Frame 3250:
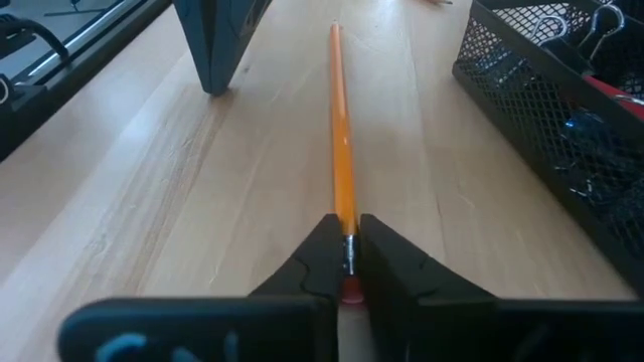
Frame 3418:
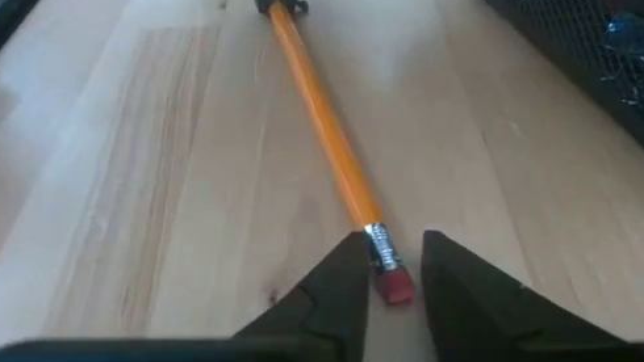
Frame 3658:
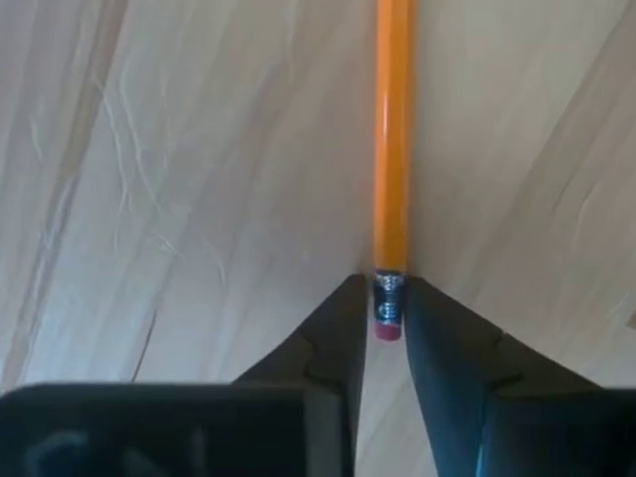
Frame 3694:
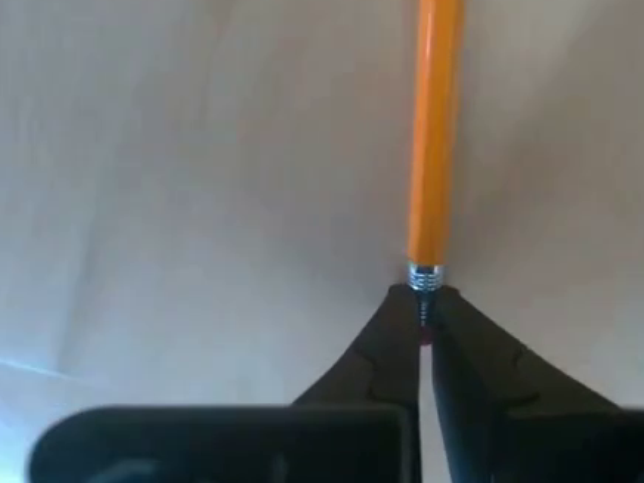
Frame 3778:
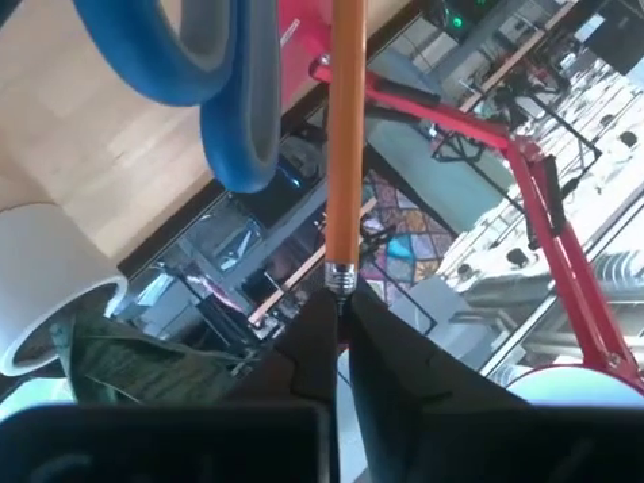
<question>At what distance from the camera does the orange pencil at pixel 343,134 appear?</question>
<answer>9.7 cm</answer>
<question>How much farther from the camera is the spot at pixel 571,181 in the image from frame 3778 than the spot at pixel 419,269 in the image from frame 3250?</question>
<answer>307.3 cm</answer>
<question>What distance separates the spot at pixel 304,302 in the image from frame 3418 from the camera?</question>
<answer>6.8 cm</answer>
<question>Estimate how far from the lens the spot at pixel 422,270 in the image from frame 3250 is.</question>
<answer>7.0 cm</answer>
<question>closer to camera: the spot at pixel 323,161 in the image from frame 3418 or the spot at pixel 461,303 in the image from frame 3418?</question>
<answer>the spot at pixel 461,303 in the image from frame 3418</answer>
